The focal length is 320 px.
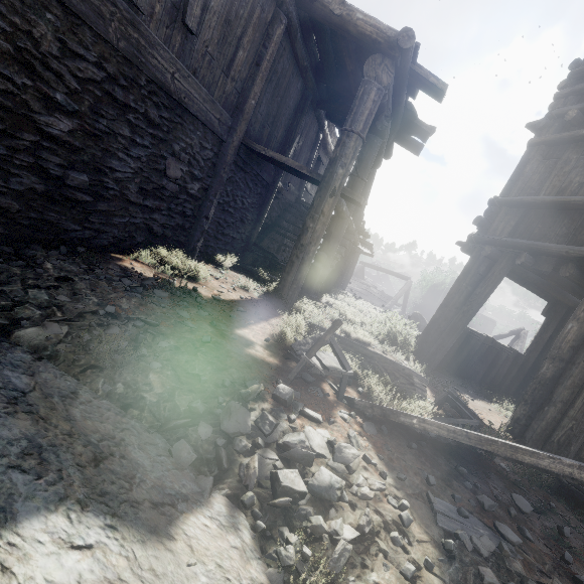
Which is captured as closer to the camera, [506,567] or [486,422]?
[506,567]

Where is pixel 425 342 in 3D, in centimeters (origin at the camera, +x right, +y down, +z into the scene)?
(293, 112, 705)

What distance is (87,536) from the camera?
1.31 m

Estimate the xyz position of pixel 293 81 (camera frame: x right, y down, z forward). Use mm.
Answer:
(34, -4736, 7235)

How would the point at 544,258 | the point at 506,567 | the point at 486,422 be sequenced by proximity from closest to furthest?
the point at 506,567
the point at 486,422
the point at 544,258

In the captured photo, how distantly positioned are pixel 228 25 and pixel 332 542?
623 centimetres

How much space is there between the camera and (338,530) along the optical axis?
1.82 meters

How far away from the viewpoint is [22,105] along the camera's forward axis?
286 cm

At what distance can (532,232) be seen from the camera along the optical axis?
6023 mm

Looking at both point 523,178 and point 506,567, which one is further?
point 523,178

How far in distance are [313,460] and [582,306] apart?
15.8 ft

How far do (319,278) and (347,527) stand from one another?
6430 millimetres

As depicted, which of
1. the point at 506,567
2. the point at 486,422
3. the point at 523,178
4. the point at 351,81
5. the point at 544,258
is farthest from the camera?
the point at 351,81

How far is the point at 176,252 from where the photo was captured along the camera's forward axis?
220 inches

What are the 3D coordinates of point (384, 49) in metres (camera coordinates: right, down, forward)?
(1.58, -4.14, 5.51)

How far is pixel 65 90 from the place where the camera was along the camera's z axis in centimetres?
311

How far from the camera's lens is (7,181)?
9.93 feet

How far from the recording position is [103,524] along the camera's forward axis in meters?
1.39

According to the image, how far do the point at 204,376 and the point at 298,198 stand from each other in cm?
873

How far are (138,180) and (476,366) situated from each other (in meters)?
8.25

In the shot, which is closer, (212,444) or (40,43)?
(212,444)

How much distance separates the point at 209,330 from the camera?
11.3 feet

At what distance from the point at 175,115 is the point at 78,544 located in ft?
15.9
